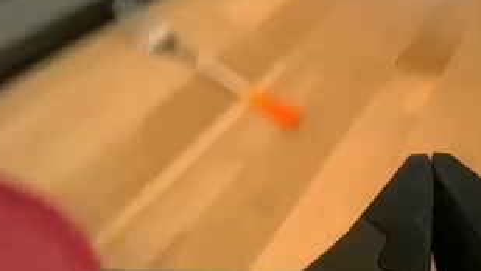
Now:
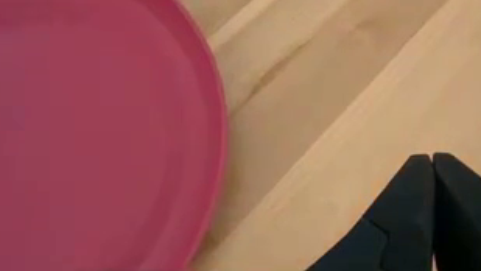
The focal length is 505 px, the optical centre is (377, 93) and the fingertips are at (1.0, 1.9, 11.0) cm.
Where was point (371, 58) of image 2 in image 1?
[258, 230]
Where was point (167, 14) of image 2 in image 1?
[40, 217]
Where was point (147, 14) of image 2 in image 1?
[26, 222]
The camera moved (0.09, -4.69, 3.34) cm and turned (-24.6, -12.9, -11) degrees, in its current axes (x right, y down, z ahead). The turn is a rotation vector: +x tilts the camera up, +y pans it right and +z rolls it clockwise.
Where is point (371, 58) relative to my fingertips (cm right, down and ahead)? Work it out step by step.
Match in image 1: (258, 230)
Lens distortion: small
Corrected for the turn = (258, 230) rotated by (24.6, 12.9, 11) degrees = (374, -4)
Parallax in y = -4 − 58 = -62 px
Pixels from centre = -4 − 93 = -97 px
Depth = (focal length × move down − pixels from centre × move ahead) / parallax = (505 × (-4.69) − (-97) × 3.34) / (-62) = (-2368.45 − (-323.98)) / (-62) = -2044.47 / (-62) = 33.0 cm
Right of the camera = (x − centre x) × depth / focal length = (371 − 377) × 33.0 / 505 = -0.4 cm
Down from the camera = (y − centre y) × depth / focal length = (58 − 93) × 33.0 / 505 = -2.3 cm
From the fingertips = (right, down, depth) − fingertips = (-0.4, -2.3, 33.0) − (1.0, 1.9, 11.0) = (-1.4, -4.2, 22.0) cm
Would closing now pinch that exact spot? no
